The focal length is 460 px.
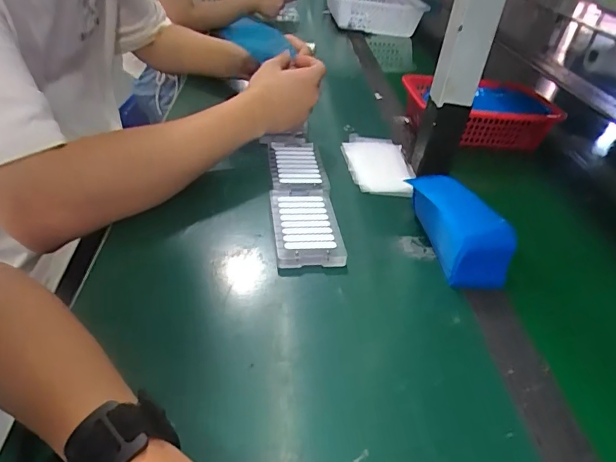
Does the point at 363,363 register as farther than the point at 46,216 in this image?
No

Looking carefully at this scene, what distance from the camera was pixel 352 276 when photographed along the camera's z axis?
437mm

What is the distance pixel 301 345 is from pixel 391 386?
3.03 inches

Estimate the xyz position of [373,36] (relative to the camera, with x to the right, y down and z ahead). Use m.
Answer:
(0.176, -0.519, 1.220)

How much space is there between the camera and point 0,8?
0.406 metres

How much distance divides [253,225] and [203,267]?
0.240 feet

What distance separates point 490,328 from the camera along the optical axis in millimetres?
403

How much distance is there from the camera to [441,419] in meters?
0.326

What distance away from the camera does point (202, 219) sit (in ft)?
1.606

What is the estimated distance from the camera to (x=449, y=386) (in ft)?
1.142

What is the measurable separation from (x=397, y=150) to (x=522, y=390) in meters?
0.405

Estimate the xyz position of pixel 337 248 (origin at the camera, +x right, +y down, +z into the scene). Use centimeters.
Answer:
(2.9, 1.8, 45.4)

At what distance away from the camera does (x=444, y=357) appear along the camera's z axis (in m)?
0.370

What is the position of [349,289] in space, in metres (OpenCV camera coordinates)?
(0.038, 0.054, 0.422)

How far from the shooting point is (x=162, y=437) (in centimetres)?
23.6

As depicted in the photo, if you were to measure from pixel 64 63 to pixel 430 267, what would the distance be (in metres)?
0.576

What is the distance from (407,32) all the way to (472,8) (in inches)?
33.11

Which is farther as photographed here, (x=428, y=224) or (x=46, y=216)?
(x=428, y=224)

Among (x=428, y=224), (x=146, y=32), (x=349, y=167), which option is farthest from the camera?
(x=146, y=32)

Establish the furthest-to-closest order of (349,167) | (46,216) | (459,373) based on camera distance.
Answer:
1. (349,167)
2. (46,216)
3. (459,373)

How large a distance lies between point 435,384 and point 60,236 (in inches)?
14.19

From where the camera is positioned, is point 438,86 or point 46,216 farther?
point 438,86

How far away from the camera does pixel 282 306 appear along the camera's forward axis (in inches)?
15.95
